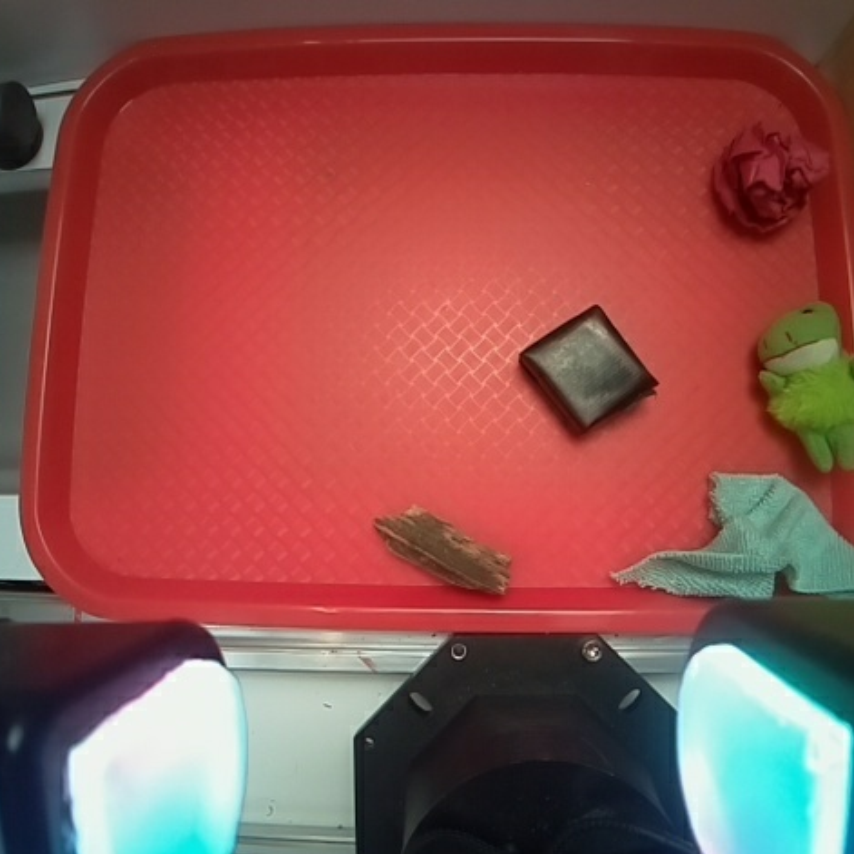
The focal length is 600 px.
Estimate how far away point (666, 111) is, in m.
0.313
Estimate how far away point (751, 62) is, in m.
0.298
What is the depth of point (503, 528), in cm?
29.9
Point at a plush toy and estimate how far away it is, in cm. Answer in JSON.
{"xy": [815, 381], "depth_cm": 27.1}
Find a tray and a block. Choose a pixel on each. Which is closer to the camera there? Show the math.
Tray: pixel (251, 272), depth ≈ 31.4 cm
Block: pixel (588, 368), depth ≈ 27.7 cm
Depths: 27.7 < 31.4
Answer: block
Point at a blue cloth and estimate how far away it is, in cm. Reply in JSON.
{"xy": [756, 553], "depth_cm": 27.6}
